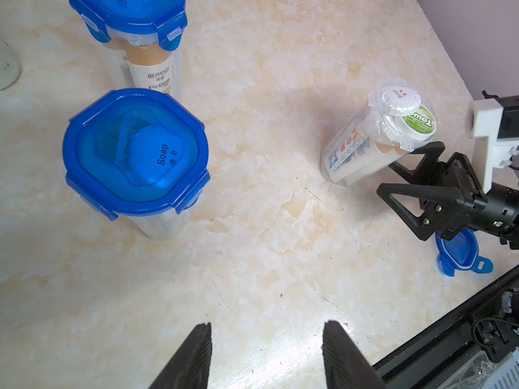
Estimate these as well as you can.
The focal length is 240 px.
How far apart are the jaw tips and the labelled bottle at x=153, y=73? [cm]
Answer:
24.3 centimeters
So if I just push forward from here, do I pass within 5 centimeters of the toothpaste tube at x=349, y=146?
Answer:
Nope
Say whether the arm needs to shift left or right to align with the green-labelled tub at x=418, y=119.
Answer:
Right
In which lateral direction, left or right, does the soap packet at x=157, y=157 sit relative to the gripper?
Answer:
Left
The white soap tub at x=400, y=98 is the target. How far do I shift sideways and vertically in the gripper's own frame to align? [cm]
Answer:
Right: 14.4 centimeters, up: 6.7 centimeters
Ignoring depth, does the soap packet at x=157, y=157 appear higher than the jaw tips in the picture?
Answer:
Yep
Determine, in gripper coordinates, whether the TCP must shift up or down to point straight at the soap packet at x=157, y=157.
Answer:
Up
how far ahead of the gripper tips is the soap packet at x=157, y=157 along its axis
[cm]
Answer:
9.0 centimeters
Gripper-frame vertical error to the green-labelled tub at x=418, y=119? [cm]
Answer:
Up: 4.8 centimeters
